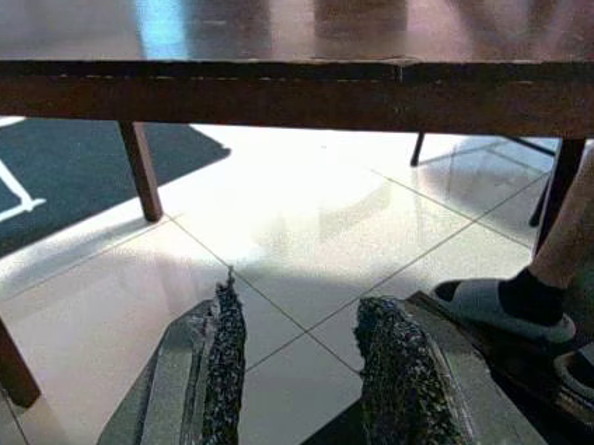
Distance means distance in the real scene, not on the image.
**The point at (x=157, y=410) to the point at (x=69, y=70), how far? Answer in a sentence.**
The straight-line distance between the point at (x=157, y=410) and the point at (x=69, y=70) is 533 mm.

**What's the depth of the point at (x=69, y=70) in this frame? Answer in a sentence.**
The camera sees the point at (x=69, y=70) at a depth of 537 mm.

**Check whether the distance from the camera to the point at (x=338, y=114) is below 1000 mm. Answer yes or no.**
yes

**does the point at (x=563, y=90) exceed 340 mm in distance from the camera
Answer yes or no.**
yes

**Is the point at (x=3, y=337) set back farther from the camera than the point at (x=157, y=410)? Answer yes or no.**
yes

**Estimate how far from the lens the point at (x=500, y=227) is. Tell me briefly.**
The camera depth at the point at (x=500, y=227) is 1289 mm.

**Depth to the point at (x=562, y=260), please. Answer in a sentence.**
Seen from the camera, the point at (x=562, y=260) lies at a depth of 966 mm.

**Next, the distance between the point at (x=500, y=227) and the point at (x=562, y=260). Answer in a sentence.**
The point at (x=562, y=260) lies at a distance from the point at (x=500, y=227) of about 327 mm.

